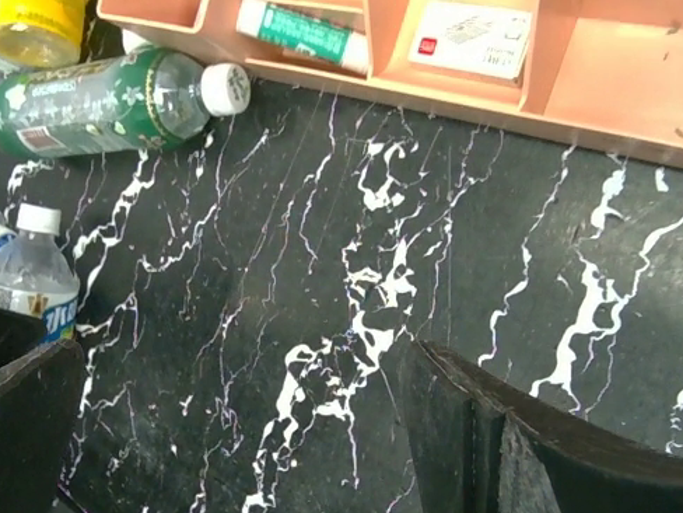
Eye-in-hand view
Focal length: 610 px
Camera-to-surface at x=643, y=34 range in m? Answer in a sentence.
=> Seen from the camera, the surface at x=643, y=34 lies at a depth of 0.307 m.
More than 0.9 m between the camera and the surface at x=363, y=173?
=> No
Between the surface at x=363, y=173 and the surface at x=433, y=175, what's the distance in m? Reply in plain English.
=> Straight-line distance, the surface at x=363, y=173 to the surface at x=433, y=175: 0.043 m.
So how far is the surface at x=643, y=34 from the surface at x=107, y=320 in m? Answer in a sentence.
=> The segment joining the surface at x=643, y=34 and the surface at x=107, y=320 has a length of 0.387 m.
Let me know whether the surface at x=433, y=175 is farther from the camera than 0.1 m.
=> Yes
